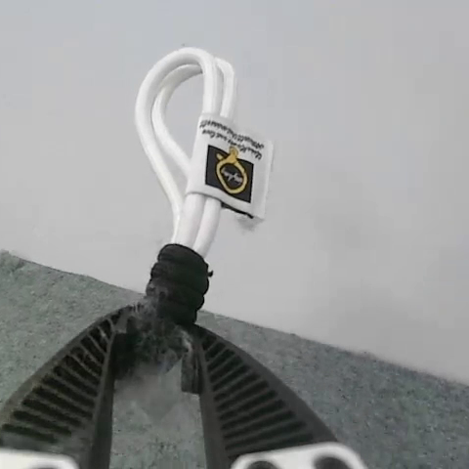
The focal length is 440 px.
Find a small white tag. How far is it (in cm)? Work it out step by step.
Location: (231, 161)
Edges: (224, 207), (238, 128)
Size in the image = √((238 - 224)² + (207 - 128)²) = 80 px
True size ≈ 2.4 cm
Distance from the camera = focal length × true size / size in the image = 440 × 2.4 / 80 = 13.2 cm
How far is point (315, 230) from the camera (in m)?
0.395
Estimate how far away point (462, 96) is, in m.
0.308
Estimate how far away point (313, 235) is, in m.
0.399
